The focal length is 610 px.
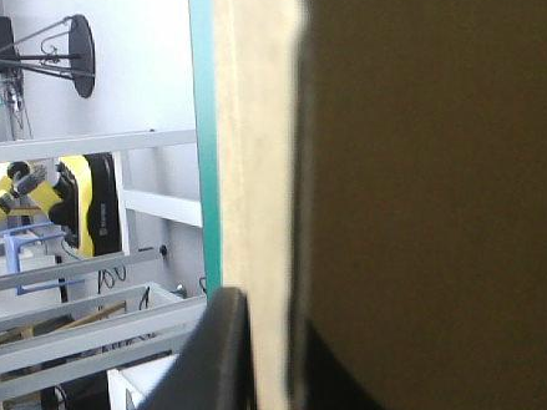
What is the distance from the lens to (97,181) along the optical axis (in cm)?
330.8

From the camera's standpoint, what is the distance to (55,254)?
12.526 ft

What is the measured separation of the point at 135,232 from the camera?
324.0 centimetres

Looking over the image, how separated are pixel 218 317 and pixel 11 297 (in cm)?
371.3

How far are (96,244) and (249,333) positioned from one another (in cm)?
341.6

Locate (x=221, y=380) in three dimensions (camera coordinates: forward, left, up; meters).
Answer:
(0.084, 0.007, -0.024)

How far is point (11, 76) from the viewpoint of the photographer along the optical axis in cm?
455.3

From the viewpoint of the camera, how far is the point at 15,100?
4.588m

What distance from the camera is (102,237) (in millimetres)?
3385

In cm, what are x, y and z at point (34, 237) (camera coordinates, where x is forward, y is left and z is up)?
(369.4, 144.3, -19.5)

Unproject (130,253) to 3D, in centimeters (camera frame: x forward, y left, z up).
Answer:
(322.9, 75.3, -25.5)

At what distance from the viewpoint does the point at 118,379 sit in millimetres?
1625

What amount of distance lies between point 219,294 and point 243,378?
0.021m

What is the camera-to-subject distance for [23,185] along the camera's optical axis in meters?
3.402

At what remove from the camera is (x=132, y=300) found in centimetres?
317.3
